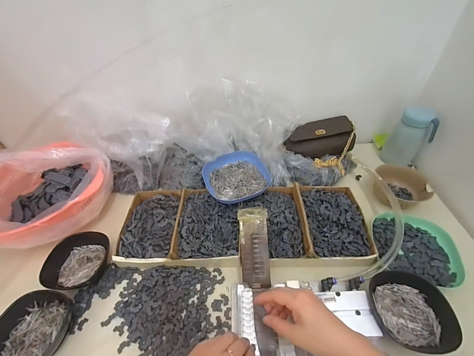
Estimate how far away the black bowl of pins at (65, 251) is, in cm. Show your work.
Opposite edges: (42, 264), (107, 264)
Physical size ≈ 12.4 cm
Size in pixels = 107 - 42 = 65 px
Focal length ≈ 230 px
Depth = focal length × physical size / size in pixels = 230 × 12.4 / 65 = 43.9 cm
